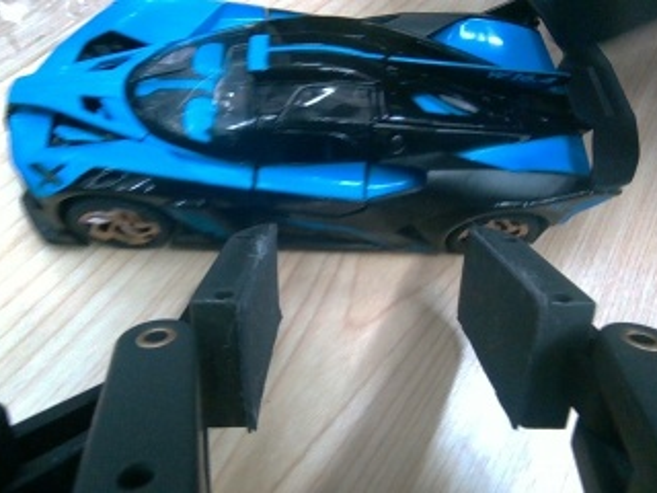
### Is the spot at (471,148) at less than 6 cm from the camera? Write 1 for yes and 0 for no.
0

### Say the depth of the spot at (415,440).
That's 9.9 cm.

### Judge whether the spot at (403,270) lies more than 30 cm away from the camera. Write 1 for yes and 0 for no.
0

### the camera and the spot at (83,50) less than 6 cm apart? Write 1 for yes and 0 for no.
0

